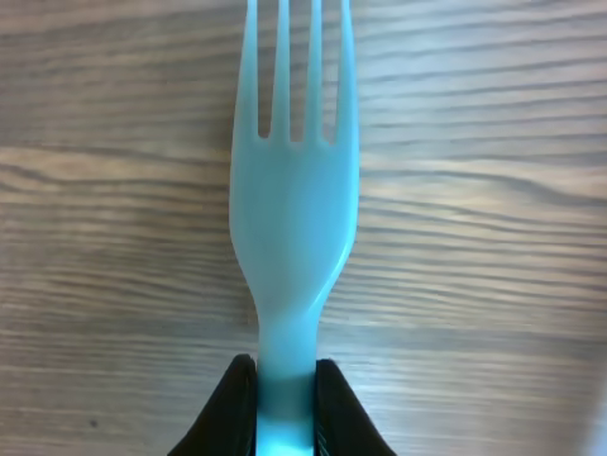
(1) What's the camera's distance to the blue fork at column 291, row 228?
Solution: 9.4 cm
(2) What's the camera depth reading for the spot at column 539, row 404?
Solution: 18.7 cm
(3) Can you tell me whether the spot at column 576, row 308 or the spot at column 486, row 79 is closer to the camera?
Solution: the spot at column 486, row 79
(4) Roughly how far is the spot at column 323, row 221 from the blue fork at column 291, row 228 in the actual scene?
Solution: 0.8 cm
